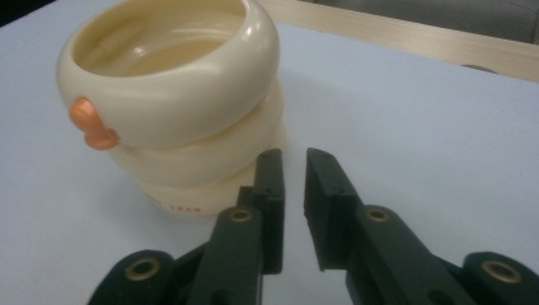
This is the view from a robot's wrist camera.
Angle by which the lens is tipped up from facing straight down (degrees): 38°
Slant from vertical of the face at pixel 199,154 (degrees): 16°
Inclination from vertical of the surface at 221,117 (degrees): 3°
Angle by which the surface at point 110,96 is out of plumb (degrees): 52°
